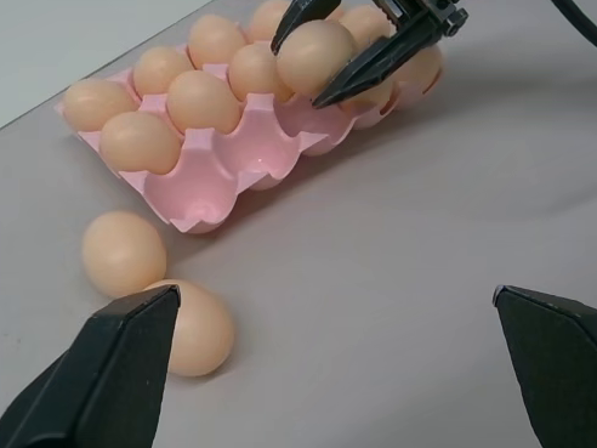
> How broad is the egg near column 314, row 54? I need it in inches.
1.7
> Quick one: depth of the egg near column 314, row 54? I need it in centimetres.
25.5
